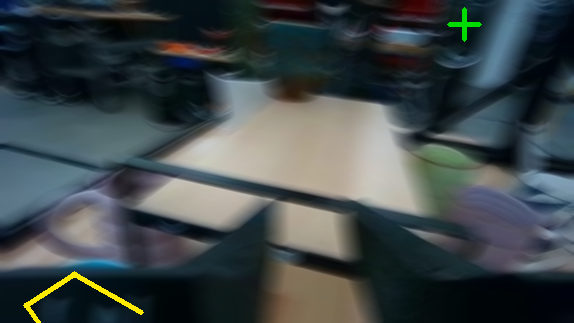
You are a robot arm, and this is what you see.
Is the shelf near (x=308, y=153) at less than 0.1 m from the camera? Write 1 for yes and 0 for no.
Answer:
0
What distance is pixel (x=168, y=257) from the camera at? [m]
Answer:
In camera coordinates, pixel (x=168, y=257) has a depth of 0.239 m.
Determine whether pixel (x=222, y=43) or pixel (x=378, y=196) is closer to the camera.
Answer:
Measured from the camera, the closer of pixel (x=222, y=43) and pixel (x=378, y=196) is pixel (x=378, y=196).
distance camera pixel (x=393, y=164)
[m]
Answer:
Seen from the camera, pixel (x=393, y=164) lies at a depth of 0.295 m.
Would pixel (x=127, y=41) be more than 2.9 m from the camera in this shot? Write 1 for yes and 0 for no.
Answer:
1
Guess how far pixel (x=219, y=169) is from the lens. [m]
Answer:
Pixel (x=219, y=169) appears at a camera distance of 0.251 m.
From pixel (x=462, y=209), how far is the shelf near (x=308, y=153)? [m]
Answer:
As the crow flies, pixel (x=462, y=209) to the shelf near (x=308, y=153) is 0.184 m.
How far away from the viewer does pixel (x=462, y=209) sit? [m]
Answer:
Pixel (x=462, y=209) lies at roughly 0.319 m from the camera.
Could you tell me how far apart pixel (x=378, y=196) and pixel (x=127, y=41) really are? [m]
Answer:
Pixel (x=378, y=196) and pixel (x=127, y=41) are 4.334 m apart.
